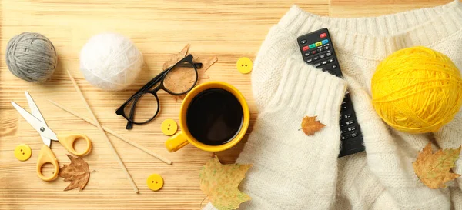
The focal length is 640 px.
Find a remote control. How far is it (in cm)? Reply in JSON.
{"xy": [329, 63], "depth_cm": 101.3}
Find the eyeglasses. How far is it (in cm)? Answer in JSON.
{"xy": [167, 83], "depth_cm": 103.8}
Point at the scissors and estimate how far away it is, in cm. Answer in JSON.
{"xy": [48, 138], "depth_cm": 103.4}
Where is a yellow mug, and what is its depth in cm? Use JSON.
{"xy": [187, 135], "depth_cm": 94.4}
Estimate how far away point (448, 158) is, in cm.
97.9
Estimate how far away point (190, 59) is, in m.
1.032
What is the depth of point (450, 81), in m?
0.915
